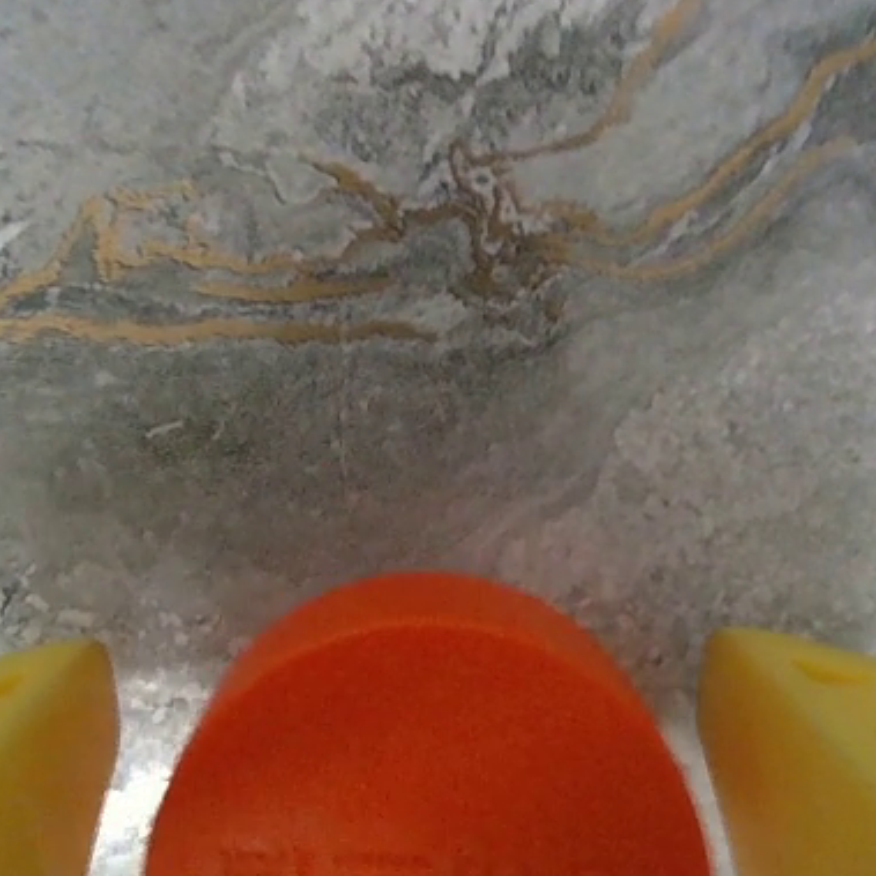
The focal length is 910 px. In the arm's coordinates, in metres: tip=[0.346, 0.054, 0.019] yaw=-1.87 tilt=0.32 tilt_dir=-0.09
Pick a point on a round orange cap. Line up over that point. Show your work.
Round orange cap: pixel (431, 754)
Where the gripper would land: (408, 680)
Offset right in the picture ≈ 0.003 m
Offset up in the picture ≈ 0.002 m
Picture right, in the arm's axes = (cos(yaw), sin(yaw)) = (cos(-1.87), sin(-1.87)) = (-0.295, -0.956)
Picture up, in the arm's axes = (-sin(yaw), cos(yaw)) = (0.956, -0.295)
Move = offset right × picture right + offset up × picture up = 0.003 × (-0.295, -0.956) + 0.002 × (0.956, -0.295) = (0.001, -0.003) m
Target = tip + move = (0.346, 0.054) + (0.001, -0.003) = (0.347, 0.051) m
Length of the move = √(0.001² + (-0.003)²) = 0.003 m
Already lined up (within 0.02 m)? 0.003 < 0.02, so yes
